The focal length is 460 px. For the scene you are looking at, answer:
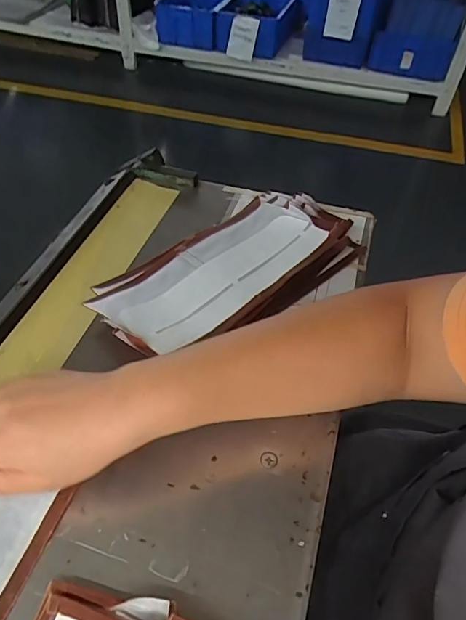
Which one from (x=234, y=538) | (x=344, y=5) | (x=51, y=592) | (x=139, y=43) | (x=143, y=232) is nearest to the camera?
(x=51, y=592)

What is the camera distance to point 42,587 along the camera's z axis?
0.862 feet

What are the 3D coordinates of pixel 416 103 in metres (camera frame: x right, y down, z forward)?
(0.904, -1.019, 2.330)

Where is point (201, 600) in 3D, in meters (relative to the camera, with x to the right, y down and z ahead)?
(-0.019, 0.172, 0.262)

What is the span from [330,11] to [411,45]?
1.497 ft

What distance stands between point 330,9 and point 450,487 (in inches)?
98.49

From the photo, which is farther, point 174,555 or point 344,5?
point 344,5

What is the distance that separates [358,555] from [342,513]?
60mm

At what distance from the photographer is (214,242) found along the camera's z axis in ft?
1.445

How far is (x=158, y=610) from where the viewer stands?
0.249 m

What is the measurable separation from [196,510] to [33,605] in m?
0.108

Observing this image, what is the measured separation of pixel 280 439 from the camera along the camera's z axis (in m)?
0.333

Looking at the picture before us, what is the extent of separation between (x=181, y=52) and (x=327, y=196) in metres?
1.139

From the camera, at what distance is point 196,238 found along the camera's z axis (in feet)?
1.478

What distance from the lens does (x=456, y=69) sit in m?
2.198

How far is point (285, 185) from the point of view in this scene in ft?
9.174

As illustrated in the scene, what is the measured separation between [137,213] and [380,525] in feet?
1.311

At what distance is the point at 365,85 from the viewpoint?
2440mm

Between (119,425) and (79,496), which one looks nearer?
(119,425)

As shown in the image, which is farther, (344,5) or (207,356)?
(344,5)

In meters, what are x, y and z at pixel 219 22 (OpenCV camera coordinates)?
(-0.069, -1.396, 2.289)

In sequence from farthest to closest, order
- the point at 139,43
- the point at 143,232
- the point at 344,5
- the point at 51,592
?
the point at 139,43 > the point at 344,5 > the point at 143,232 > the point at 51,592

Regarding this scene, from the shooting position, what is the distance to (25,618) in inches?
9.89
